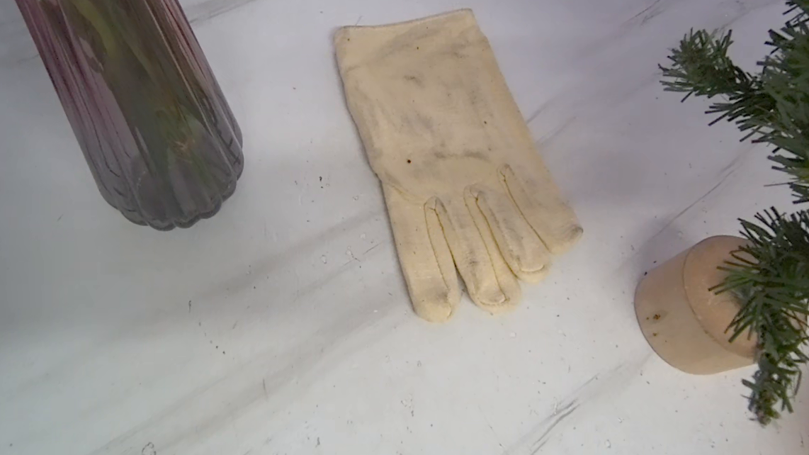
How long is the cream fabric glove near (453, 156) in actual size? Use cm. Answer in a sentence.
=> The estimated length of the cream fabric glove near (453, 156) is 24.6 cm.
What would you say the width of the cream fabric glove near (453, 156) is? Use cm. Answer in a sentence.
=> The true width of the cream fabric glove near (453, 156) is 13.0 cm.
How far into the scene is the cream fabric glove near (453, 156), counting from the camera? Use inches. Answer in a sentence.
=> The distance from the camera to the cream fabric glove near (453, 156) is 14.6 in.
